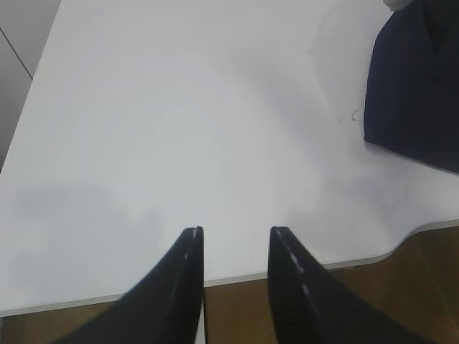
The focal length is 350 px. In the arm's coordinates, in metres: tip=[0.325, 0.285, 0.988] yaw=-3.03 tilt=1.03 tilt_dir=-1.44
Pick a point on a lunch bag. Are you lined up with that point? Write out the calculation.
Lunch bag: at (416, 93)
Going straight down, the gripper lands: below the picture
Error right in the picture: about 0.181 m
Error up in the picture: about 0.233 m
Picture right, in the arm's axes = (cos(yaw), sin(yaw)) = (cos(-3.03), sin(-3.03)) = (-0.994, -0.111)
Picture up, in the arm's axes = (-sin(yaw), cos(yaw)) = (0.111, -0.994)
Move = error right * picture right + error up * picture up = 0.181 * (-0.994, -0.111) + 0.233 * (0.111, -0.994) = (-0.154, -0.252) m
New position = tip + move = (0.325, 0.285) + (-0.154, -0.252) = (0.171, 0.033) m
Distance to move = sqrt((-0.154)^2 + (-0.252)^2) = 0.295 m
Lined up (within 0.02 m)? 0.295 >= 0.02, so no
